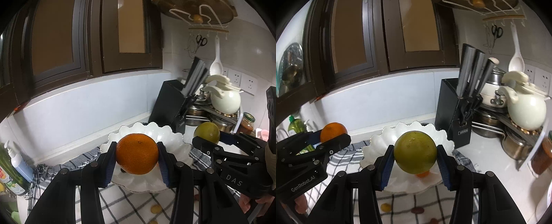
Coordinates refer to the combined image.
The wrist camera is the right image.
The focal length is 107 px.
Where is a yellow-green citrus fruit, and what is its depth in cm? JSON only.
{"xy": [415, 152], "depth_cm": 9.6}
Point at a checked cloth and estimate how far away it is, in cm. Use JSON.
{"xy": [407, 203], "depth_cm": 21.0}
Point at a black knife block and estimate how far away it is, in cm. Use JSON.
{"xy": [455, 114], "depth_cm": 29.0}
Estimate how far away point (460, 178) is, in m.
0.065
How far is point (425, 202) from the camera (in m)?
0.210
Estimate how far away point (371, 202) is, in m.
0.043
